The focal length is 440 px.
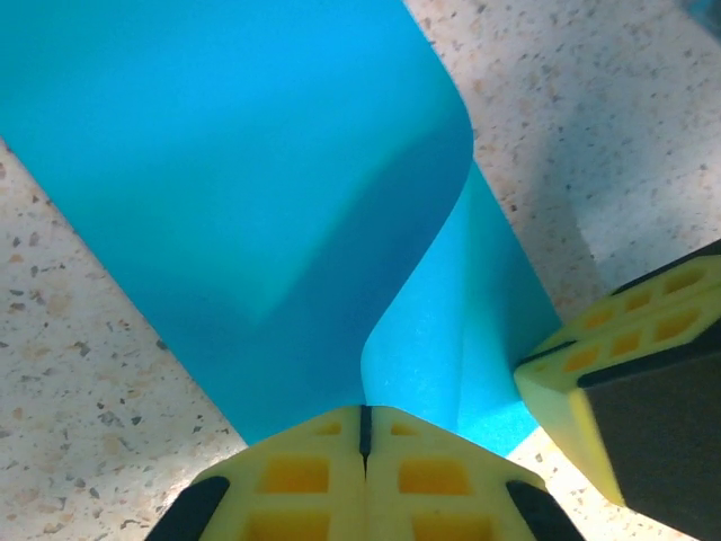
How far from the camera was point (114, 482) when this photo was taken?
105mm

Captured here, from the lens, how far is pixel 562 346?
0.126 metres

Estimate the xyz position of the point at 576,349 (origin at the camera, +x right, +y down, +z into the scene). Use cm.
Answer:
(5.9, 2.2, 11.9)

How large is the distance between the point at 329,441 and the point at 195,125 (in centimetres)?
7.9

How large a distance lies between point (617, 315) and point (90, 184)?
138 mm

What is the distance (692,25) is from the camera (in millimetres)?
153

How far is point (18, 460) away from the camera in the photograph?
3.88 inches

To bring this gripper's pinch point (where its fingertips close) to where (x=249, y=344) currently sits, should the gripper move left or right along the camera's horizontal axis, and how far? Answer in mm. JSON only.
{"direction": "left", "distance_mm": 30}

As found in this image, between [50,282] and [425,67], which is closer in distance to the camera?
[50,282]

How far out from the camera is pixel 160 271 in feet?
0.345

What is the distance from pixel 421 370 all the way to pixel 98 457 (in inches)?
3.33

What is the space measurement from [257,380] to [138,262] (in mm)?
42

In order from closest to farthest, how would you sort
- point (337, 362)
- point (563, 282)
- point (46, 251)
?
point (46, 251) → point (337, 362) → point (563, 282)

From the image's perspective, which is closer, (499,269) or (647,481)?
(647,481)

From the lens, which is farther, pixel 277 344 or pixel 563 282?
pixel 563 282

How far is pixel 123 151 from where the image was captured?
0.101m

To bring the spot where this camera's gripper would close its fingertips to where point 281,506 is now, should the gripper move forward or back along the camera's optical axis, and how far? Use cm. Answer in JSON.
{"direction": "back", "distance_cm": 3.7}

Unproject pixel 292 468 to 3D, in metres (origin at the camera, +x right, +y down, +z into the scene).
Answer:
(-0.011, 0.032, 0.070)

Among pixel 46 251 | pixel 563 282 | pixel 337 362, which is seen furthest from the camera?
pixel 563 282

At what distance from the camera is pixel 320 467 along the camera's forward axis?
0.069 metres

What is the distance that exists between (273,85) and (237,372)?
74mm

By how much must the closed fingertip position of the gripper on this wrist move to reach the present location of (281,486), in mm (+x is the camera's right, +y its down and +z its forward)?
(-14, 1, -23)

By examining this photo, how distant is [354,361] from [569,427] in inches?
2.27

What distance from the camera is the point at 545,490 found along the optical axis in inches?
2.37

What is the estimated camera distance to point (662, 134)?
0.501 ft

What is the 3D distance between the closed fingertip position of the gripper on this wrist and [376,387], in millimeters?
30

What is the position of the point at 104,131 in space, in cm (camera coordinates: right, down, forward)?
(-5.9, -3.2, 10.0)
